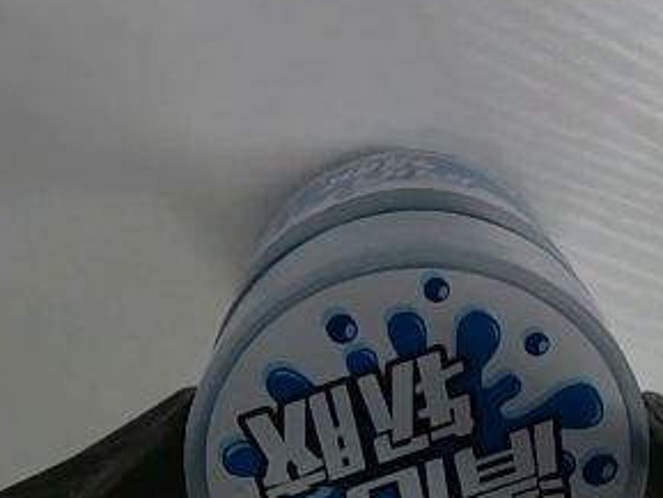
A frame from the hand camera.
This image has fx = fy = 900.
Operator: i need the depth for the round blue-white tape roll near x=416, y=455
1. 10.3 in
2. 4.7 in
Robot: 2. 4.7 in
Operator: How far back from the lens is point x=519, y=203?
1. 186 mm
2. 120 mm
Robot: 1. 186 mm
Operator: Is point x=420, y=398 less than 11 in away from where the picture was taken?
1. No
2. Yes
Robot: 2. Yes
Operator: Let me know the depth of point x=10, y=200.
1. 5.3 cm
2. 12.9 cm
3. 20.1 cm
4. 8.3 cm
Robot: 3. 20.1 cm
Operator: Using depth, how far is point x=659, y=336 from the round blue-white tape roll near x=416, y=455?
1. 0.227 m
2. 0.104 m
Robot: 2. 0.104 m
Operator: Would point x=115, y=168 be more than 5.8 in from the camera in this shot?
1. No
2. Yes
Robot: 2. Yes
